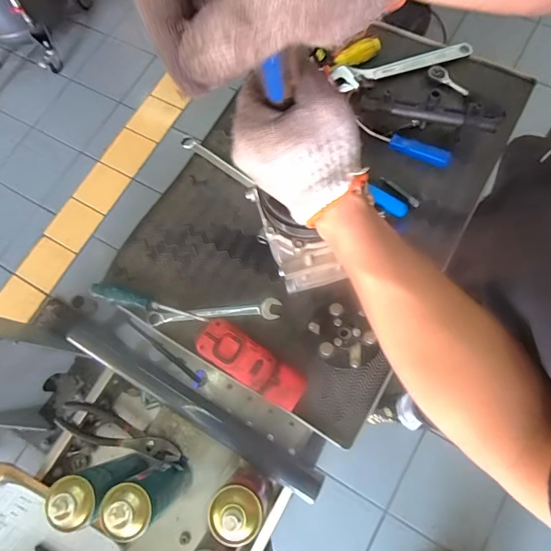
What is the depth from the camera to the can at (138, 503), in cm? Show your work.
Edge pixels: (110, 538), (186, 462)
Actual size across the line of sight ≈ 14.4 cm
Apparent size = sqrt((186 - 110)^2 + (538 - 462)^2) = 107 px
Focal length ≈ 360 px
Distance = focal length * actual size / apparent size = 360 * 14.4 / 107 = 48.4 cm
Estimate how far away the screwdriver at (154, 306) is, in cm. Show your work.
Edge pixels: (92, 285), (203, 321)
Actual size across the line of sight ≈ 17.4 cm
Apparent size = sqrt((203 - 92)^2 + (321 - 285)^2) = 117 px
Distance = focal length * actual size / apparent size = 360 * 17.4 / 117 = 53.5 cm
